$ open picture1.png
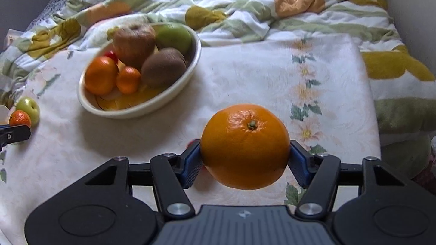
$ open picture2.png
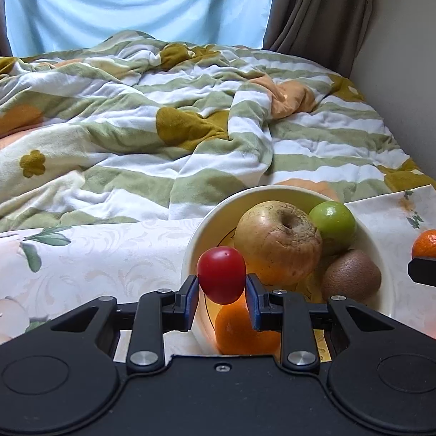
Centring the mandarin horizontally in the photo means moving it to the left.
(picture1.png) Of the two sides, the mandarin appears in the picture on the left.
